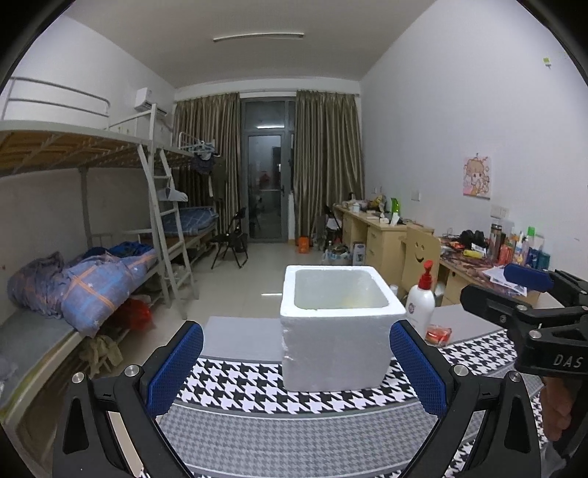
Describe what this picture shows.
A gripper with blue-padded jaws faces an open white bin on a table with a patterned cloth, in a dorm-like room with bunk beds on the left and desks on the right.
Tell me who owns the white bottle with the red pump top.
I can't tell from the photo who owns that bottle.
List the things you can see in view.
I can see an open white bin, a white bottle with a red top, a patterned tablecloth, bunk beds with bedding, desks, a chair, curtains, a glass door, a wall picture and a gripper.
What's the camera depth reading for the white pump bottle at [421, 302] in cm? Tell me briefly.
Close to 36.6cm.
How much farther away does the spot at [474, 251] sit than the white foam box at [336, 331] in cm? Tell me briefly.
Something like 74.3cm.
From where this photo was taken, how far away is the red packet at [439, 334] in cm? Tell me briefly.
Estimated at 41.9cm.
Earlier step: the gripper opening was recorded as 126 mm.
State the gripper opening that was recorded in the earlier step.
The recorded gripper opening was 126 mm.
